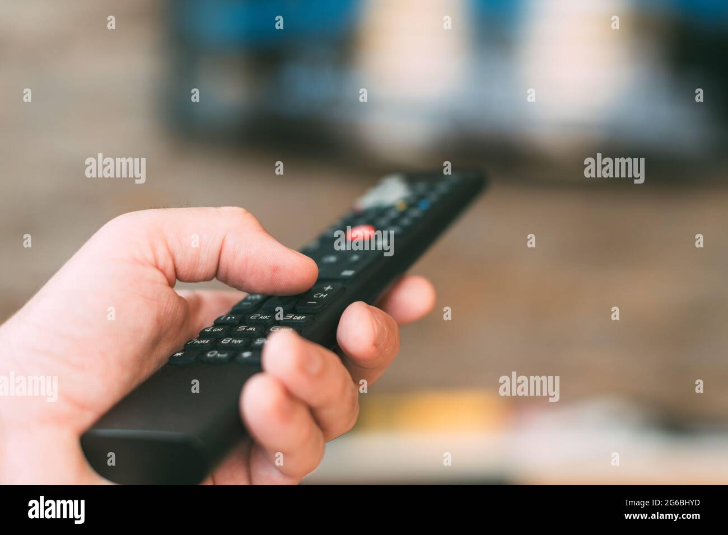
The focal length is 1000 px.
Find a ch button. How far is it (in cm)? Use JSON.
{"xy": [319, 297], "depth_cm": 31.6}
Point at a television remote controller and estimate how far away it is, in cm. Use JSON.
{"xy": [241, 334], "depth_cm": 30.0}
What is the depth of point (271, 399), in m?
0.265
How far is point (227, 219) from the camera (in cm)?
32.1
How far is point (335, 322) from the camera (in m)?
0.309
